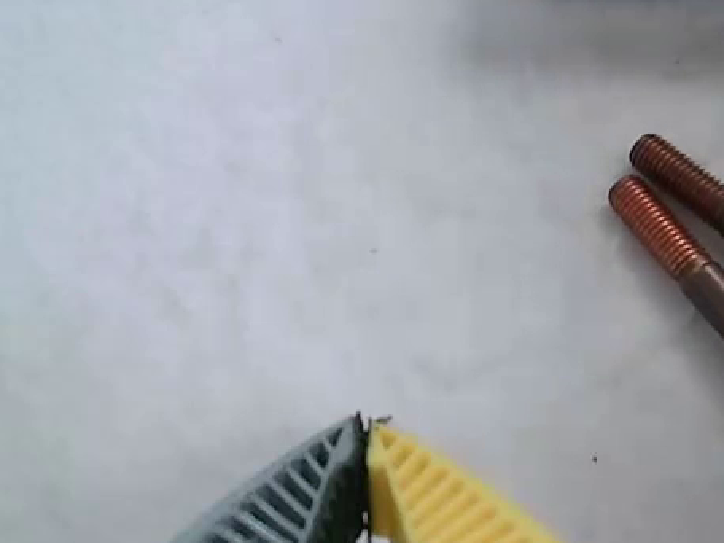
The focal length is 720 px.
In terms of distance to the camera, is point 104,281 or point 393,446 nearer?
point 393,446

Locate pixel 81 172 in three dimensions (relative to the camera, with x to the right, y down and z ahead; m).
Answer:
(-0.078, -0.027, 0.208)

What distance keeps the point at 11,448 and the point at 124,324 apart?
1.55 inches

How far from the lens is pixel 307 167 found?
0.194m

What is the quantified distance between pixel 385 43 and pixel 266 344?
9.3 cm

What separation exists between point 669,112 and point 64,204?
0.163 meters

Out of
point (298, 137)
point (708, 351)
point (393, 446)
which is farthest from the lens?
point (298, 137)

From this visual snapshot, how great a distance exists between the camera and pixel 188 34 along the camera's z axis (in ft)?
0.729

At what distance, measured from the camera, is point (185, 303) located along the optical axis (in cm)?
18.5

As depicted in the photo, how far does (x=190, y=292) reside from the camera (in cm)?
18.6

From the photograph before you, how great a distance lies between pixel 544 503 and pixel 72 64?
18.5 cm

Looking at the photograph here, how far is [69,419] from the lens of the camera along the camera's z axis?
0.588 feet

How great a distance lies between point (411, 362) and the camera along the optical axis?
0.549 ft

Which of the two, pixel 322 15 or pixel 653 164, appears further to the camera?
pixel 322 15

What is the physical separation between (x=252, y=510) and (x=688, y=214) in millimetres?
125

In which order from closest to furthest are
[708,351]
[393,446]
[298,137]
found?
[393,446] < [708,351] < [298,137]

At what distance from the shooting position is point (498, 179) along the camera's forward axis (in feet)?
0.596

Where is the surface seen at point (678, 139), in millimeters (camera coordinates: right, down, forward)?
(79, -33, 177)

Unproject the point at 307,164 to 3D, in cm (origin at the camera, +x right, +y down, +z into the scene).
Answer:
(-1.4, -2.8, 19.5)

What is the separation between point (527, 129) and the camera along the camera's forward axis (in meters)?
0.186

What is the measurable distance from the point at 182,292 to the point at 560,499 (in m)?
0.105

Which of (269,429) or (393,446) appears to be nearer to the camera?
(393,446)

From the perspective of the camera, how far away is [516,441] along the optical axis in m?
0.156
